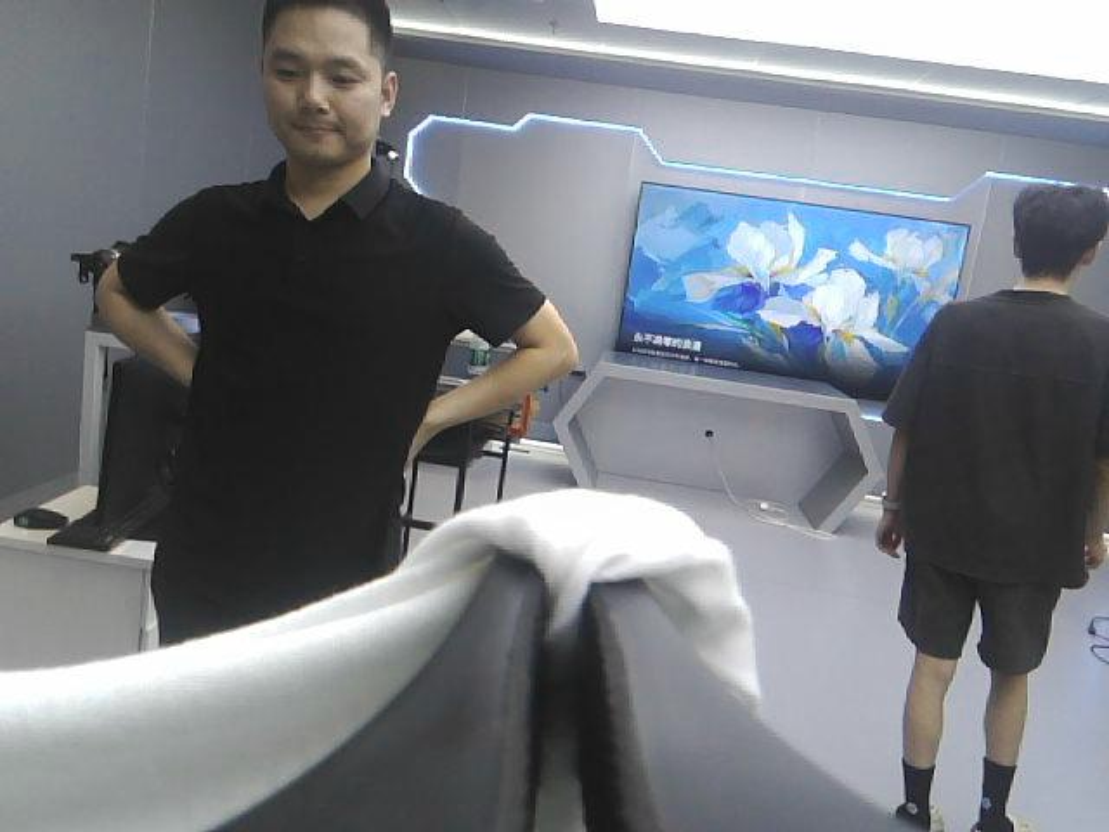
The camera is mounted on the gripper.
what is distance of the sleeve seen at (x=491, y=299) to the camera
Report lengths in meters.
Approximately 1.280 meters.
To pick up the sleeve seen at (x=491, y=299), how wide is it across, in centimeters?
Best guess: 15.5 centimeters.
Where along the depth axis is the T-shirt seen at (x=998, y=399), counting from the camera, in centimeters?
Somewhere near 207.8 centimeters.
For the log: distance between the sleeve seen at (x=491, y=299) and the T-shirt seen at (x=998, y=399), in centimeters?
142.4 centimeters or so.
